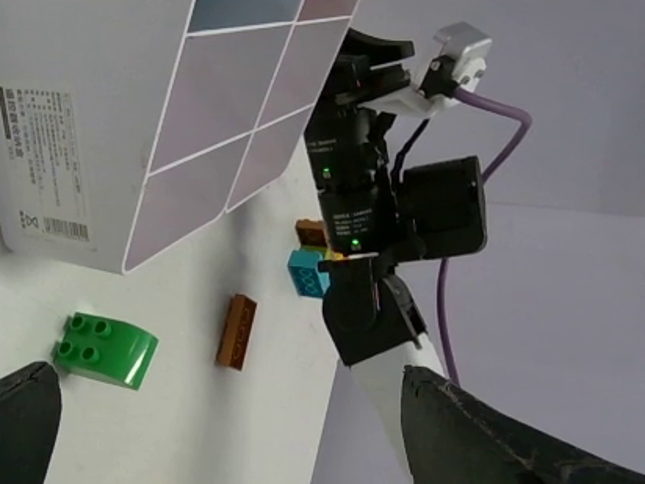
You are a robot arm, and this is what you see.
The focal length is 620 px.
Which statement about distance from the camera is false: the brown lego at pixel (232,351) is nearer or the green lego at pixel (102,350) is nearer?

the brown lego is nearer

Is it correct to say that the brown lego at pixel (232,351) sits farther from the camera than the green lego at pixel (102,350)?

yes

If this photo were flipped horizontally, left to right, would the brown lego at pixel (232,351) be on the left or right side of the green lego at pixel (102,350)?

left

To have a horizontal scan of the image reach the brown lego at pixel (232,351) before the green lego at pixel (102,350), should it begin at the left or right edge?

right

